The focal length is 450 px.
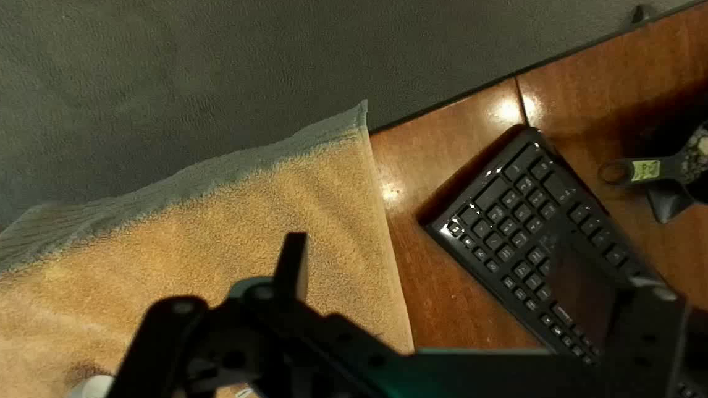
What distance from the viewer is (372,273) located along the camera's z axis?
0.442 metres

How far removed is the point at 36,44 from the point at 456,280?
1073 mm

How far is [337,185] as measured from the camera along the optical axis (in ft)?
1.348

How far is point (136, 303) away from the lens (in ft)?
1.360

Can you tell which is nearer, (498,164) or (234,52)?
(498,164)

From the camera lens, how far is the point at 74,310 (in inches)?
16.03

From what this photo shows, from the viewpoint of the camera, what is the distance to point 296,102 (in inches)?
44.37

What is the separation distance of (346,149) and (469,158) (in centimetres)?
11.7

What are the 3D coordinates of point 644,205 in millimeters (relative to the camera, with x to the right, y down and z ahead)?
(295, 7, 469)

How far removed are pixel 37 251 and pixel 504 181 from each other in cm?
41.9

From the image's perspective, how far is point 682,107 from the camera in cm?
42.1

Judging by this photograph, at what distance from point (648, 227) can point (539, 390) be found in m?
0.475

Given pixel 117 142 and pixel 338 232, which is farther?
pixel 117 142

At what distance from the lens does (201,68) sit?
1071 millimetres

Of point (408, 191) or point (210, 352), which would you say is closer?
point (210, 352)

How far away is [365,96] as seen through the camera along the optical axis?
114.8 centimetres

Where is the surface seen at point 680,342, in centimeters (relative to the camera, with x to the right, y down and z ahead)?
(6.5, 2.8, 9.2)
